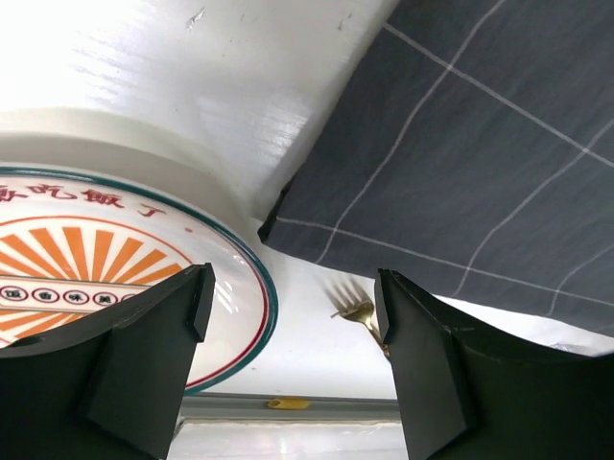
The remaining forward travel before the fingers are even with the cloth located at (460, 163) is 6 cm.
The plate located at (96, 249) is located 10 cm from the end effector's fingertips.
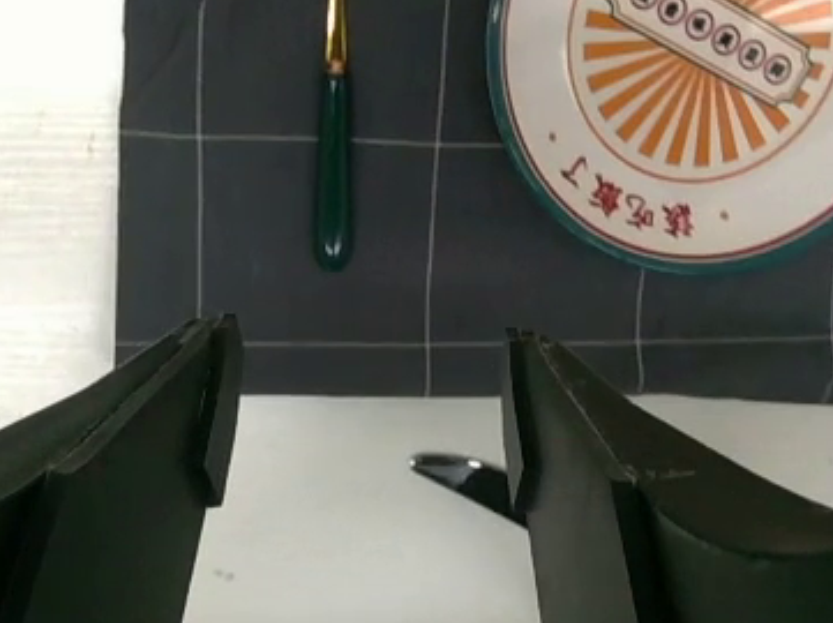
The remaining forward travel before the fingers are even with the fork is 21 cm.
The plate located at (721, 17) is located 29 cm from the end effector's fingertips.
